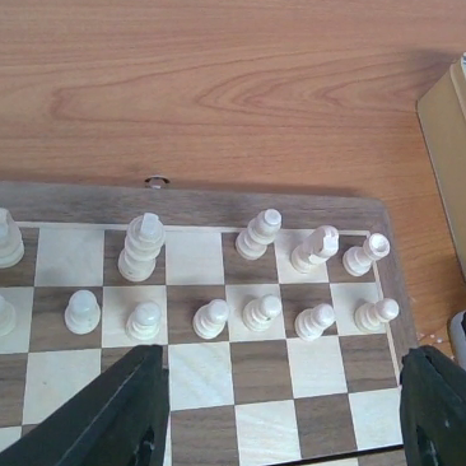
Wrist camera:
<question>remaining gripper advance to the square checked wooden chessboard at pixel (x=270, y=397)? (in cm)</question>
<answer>10.9</answer>
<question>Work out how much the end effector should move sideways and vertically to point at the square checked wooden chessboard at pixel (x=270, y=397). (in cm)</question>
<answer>left 0.7 / down 12.1</answer>
